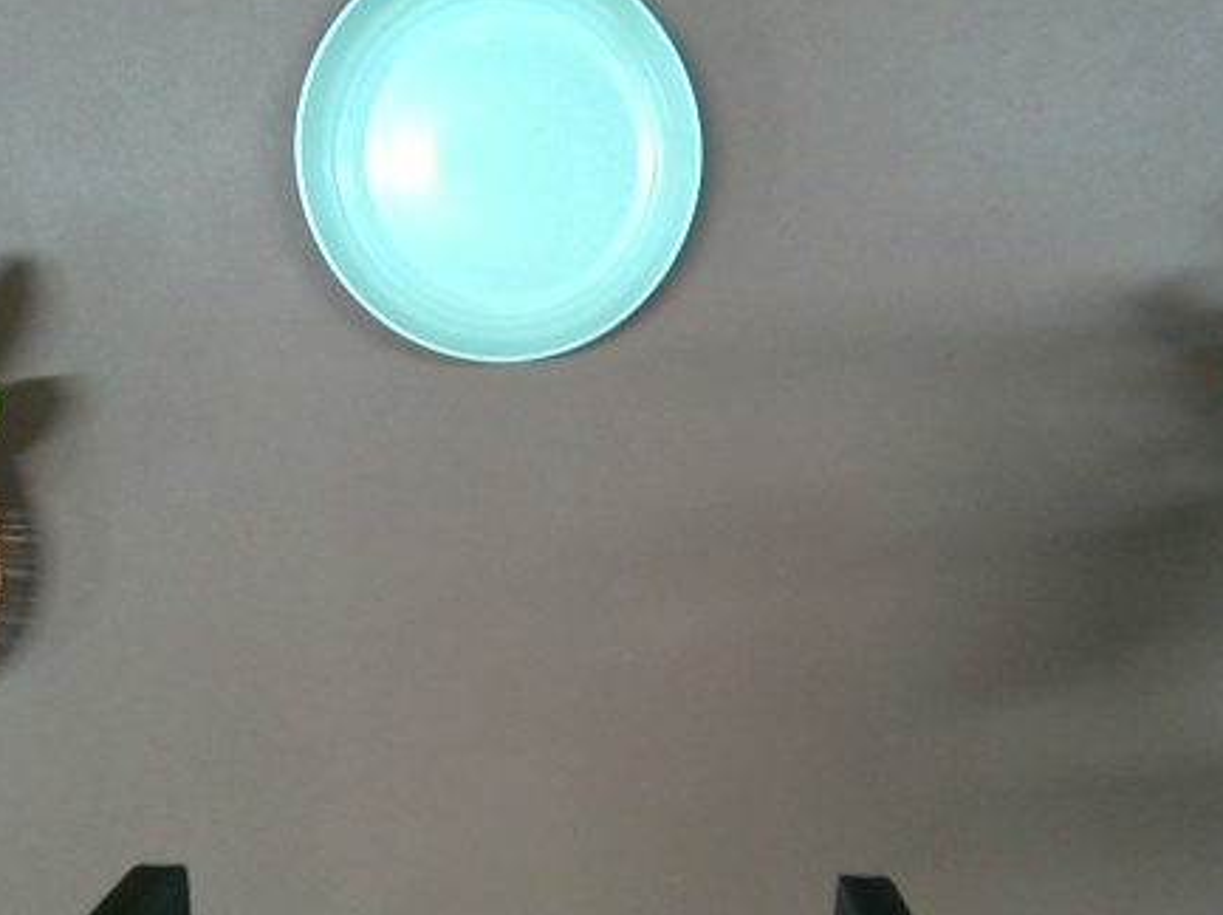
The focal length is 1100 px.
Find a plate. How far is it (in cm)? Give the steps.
Position in the image: (501, 151)
Opposite edges: (295, 149), (701, 149)
Apparent size = 701 - 295 = 406 px
Real size ≈ 19.9 cm
Distance from the camera = focal length * real size / apparent size = 1100 * 19.9 / 406 = 53.9 cm
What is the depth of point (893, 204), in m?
0.572
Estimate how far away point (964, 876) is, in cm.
68.0
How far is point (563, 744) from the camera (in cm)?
64.5
